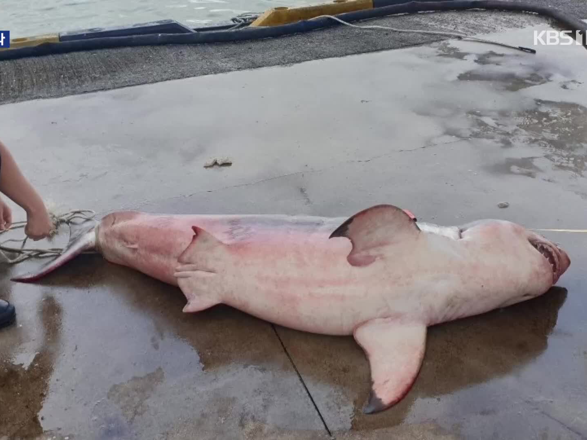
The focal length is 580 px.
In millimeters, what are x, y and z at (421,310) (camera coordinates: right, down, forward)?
(601, 427, 2774)

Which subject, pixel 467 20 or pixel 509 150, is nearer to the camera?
pixel 509 150

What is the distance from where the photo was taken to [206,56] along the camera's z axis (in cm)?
733

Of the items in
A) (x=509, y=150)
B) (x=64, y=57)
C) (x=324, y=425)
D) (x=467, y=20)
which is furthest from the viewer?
(x=467, y=20)

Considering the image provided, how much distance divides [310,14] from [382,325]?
7351 mm

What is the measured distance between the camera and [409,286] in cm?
277

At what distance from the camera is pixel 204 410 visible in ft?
8.10

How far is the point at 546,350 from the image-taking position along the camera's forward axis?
279 cm

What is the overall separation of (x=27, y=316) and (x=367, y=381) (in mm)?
1803

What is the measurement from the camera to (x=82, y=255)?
3533 millimetres

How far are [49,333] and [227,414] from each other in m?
1.10

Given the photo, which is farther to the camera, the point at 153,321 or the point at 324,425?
the point at 153,321

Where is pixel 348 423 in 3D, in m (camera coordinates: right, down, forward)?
(0.23, 0.84, 2.41)

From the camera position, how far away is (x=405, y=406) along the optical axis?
2.48 m

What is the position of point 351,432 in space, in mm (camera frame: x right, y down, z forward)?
(231, 858, 2360)

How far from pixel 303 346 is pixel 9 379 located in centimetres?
137

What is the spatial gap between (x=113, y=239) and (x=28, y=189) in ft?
1.95

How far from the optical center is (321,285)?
278 cm

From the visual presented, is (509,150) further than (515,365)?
Yes

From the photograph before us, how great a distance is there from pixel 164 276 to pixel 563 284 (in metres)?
2.17

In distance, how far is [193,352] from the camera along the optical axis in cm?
279

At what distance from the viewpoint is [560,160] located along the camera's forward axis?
453 cm

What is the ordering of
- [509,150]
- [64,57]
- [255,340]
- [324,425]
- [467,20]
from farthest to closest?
[467,20] → [64,57] → [509,150] → [255,340] → [324,425]
